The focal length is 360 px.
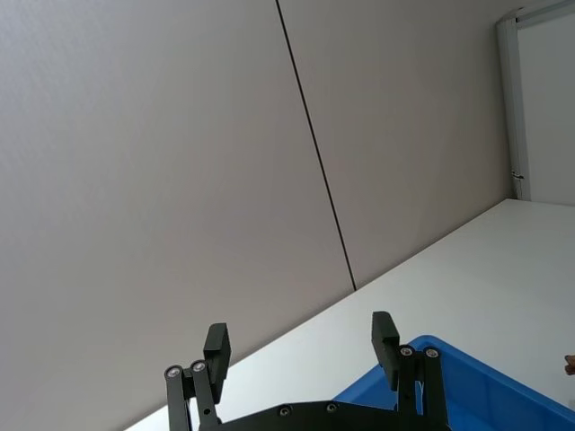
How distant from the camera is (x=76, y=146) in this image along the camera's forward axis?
392mm

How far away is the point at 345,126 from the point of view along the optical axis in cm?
55.6

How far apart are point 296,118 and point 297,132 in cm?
2.1

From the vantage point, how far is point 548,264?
20.69 inches

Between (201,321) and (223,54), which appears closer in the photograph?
(223,54)

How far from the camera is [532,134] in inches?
26.39

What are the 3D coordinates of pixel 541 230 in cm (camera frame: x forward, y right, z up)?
(61.5, 44.3, -3.5)

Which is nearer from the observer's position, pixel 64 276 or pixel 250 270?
pixel 64 276

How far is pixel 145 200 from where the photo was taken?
1.425 feet

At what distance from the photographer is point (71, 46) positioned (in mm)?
377

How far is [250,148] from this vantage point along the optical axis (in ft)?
1.602

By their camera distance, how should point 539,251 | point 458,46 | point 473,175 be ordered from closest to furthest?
point 539,251 → point 458,46 → point 473,175

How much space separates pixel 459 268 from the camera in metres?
0.579

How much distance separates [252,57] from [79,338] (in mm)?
415

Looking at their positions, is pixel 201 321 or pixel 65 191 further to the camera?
pixel 201 321

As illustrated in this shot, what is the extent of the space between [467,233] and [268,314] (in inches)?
16.39

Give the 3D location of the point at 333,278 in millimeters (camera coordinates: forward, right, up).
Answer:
(587, 74, -114)

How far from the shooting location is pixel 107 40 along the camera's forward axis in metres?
0.391

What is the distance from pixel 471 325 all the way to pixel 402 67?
0.413 metres

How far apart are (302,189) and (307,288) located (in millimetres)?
160

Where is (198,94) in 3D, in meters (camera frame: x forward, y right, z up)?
(0.446, -0.115, 0.146)

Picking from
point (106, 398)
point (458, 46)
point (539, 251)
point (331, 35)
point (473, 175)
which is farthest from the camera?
point (473, 175)

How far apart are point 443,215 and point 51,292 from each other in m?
0.647
